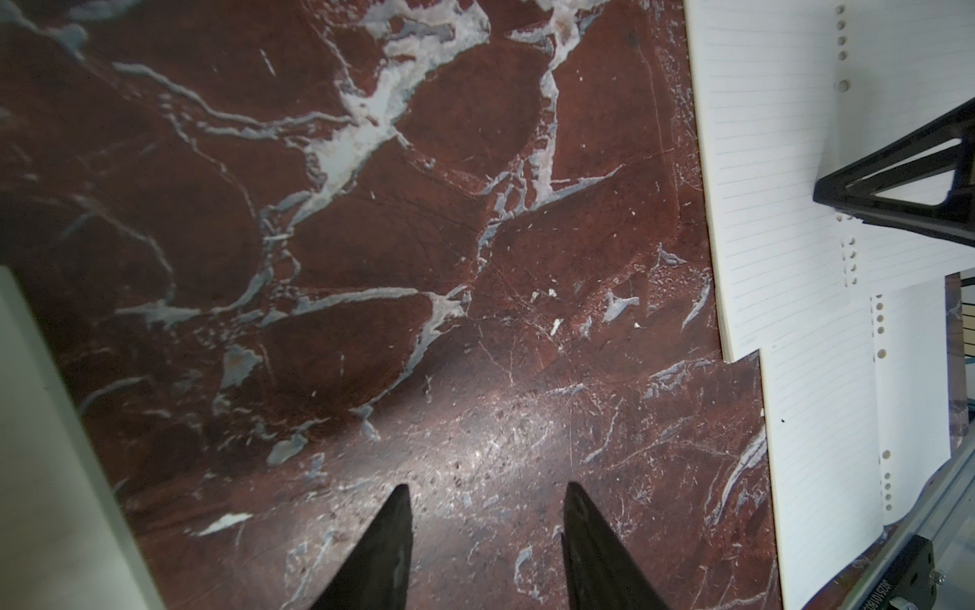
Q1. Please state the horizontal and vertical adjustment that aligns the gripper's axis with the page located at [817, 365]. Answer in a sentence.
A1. The in-plane displacement from the gripper axis to the page located at [817, 365] amounts to 245 mm right and 63 mm down.

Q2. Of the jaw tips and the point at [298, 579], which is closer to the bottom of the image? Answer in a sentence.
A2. The point at [298, 579] is closer to the bottom edge than the jaw tips.

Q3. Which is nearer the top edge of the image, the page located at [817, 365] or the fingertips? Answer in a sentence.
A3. The page located at [817, 365] is closer to the top edge than the fingertips.

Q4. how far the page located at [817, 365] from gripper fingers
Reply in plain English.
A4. Straight-line range from the fingertips to the page located at [817, 365]: 290 mm.

